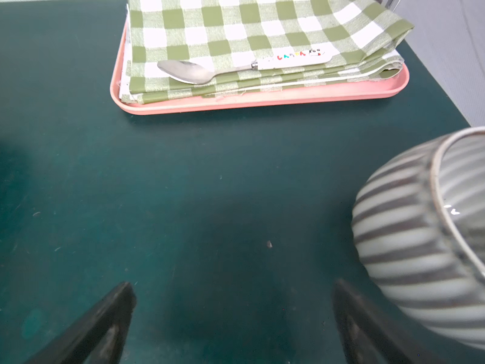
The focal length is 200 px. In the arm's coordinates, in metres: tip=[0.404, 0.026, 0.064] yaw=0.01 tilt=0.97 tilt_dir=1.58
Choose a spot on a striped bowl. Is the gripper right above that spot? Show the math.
Striped bowl: at (434, 209)
Where the gripper would land: (226, 297)
Error right in the image ~ 0.093 m
Error up in the image ~ 0.033 m
Image right, in the arm's axes = (cos(yaw), sin(yaw)) = (cos(0.01), sin(0.01)) = (1.000, 0.010)
Image up, in the arm's axes = (-sin(yaw), cos(yaw)) = (-0.010, 1.000)
Move = error right * image right + error up * image up = 0.093 * (1.000, 0.010) + 0.033 * (-0.010, 1.000) = (0.093, 0.034) m
Target = tip + move = (0.404, 0.026) + (0.093, 0.034) = (0.497, 0.060) m
Length of the move = sqrt(0.093**2 + 0.034**2) = 0.099 m
Lined up (within 0.02 m)? 0.099 >= 0.02, so no
